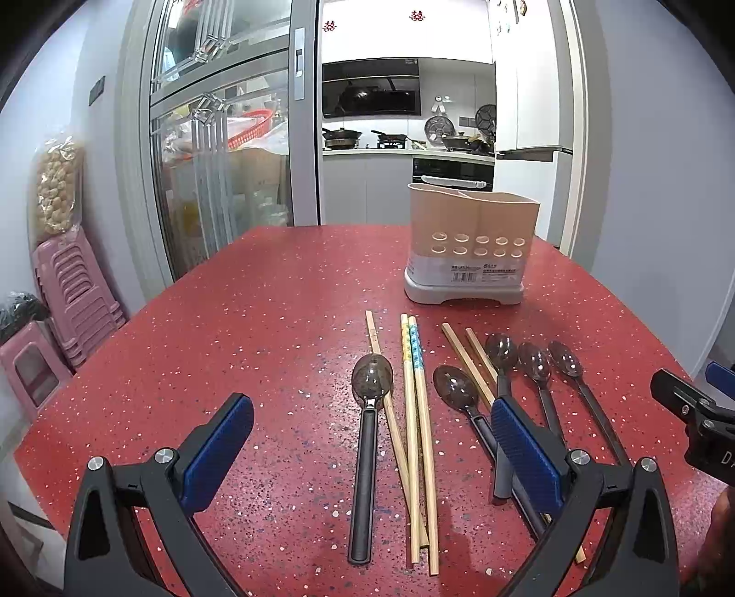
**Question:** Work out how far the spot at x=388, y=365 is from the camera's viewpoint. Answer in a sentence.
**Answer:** The range from the camera to the spot at x=388, y=365 is 230 mm.

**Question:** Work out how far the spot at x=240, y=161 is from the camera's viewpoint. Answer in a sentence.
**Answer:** The range from the camera to the spot at x=240, y=161 is 710 mm.

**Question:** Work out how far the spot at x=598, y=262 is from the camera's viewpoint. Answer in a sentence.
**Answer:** The range from the camera to the spot at x=598, y=262 is 510 mm.

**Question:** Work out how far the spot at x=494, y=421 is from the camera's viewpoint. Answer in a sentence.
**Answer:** The range from the camera to the spot at x=494, y=421 is 103 mm.

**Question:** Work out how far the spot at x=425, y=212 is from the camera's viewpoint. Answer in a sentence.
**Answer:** The range from the camera to the spot at x=425, y=212 is 281 mm.

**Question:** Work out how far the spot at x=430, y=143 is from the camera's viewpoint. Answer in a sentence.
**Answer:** The range from the camera to the spot at x=430, y=143 is 2093 mm.

